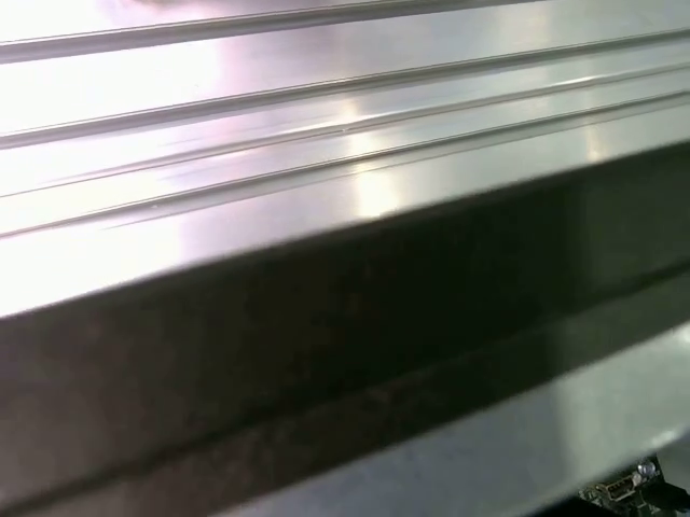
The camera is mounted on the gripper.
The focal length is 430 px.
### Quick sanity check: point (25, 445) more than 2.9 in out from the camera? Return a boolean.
true

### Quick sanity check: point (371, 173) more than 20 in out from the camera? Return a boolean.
false

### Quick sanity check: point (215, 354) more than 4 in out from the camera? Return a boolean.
true

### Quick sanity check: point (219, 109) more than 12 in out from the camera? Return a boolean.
false

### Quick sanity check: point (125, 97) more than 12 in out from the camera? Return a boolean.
false

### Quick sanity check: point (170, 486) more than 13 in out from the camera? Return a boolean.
false

